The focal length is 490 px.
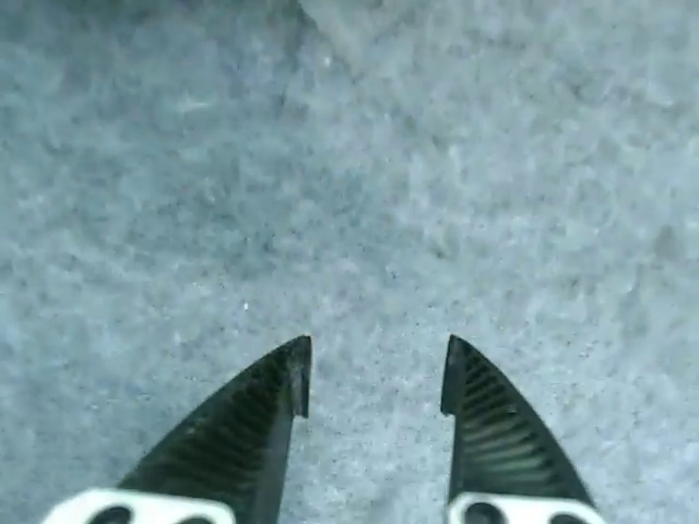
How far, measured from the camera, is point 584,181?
0.468 feet

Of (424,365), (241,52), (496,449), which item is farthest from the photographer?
(424,365)

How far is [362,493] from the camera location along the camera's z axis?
0.162 meters

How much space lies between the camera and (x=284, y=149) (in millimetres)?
137

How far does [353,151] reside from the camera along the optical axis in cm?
13.8

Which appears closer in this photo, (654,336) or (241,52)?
(241,52)

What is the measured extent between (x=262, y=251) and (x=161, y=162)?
3.7 centimetres

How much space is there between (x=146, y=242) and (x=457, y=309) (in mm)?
93

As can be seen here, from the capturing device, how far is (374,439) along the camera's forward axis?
15.8 cm

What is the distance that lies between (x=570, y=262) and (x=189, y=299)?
11.4 cm

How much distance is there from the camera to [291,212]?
5.55 inches

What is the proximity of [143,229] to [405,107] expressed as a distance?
0.082 meters

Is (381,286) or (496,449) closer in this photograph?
(496,449)

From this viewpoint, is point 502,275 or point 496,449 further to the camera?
point 502,275

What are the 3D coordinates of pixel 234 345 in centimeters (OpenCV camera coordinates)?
(-3.9, 2.5, 14.9)

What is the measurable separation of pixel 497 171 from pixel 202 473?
107mm

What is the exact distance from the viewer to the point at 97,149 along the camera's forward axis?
0.136 metres

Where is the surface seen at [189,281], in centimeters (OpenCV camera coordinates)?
(-5.1, 0.5, 14.4)

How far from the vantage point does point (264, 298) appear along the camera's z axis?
146 mm

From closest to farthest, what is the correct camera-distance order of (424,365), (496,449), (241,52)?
(496,449), (241,52), (424,365)

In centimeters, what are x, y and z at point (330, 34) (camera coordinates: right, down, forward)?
(-0.9, -6.1, 13.1)

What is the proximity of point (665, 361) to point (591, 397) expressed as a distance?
0.085ft

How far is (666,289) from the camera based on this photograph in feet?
0.496
